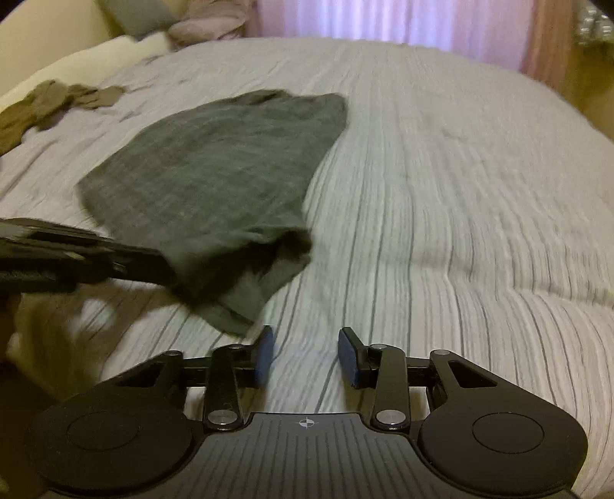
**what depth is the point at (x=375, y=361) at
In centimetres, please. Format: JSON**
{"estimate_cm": 9.7}

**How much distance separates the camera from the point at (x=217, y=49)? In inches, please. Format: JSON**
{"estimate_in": 37.6}

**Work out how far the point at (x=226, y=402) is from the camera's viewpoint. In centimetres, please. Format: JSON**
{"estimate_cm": 6.4}

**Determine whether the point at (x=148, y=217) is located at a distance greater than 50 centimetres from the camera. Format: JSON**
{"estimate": false}

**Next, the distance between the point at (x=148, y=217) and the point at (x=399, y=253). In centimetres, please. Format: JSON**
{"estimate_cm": 21.8}

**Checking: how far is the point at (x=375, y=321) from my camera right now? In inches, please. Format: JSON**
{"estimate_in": 6.5}

